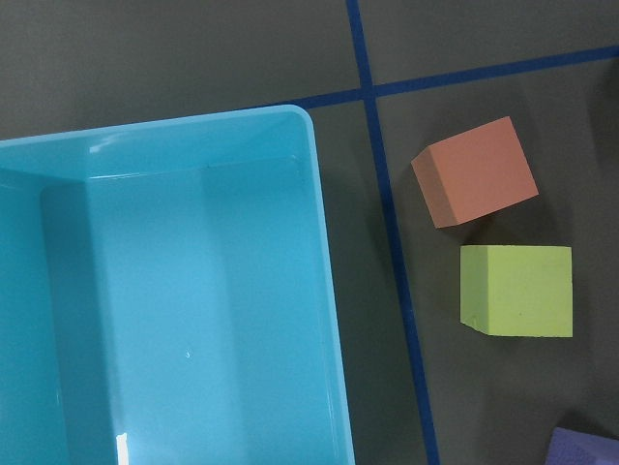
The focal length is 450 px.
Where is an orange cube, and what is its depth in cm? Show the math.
Location: (474, 173)
Edge pixels: (423, 192), (523, 155)
Span in the image = sqrt((523 - 423)**2 + (192 - 155)**2) = 107 px
Actual span ~ 7.8 cm
Depth = focal length * actual span / span in the image = 450 * 7.8 / 107 = 32.8 cm
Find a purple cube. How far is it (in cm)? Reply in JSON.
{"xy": [573, 448], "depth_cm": 34.4}
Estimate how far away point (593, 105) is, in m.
0.382
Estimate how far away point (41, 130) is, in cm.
38.1
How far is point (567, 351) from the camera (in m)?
0.376
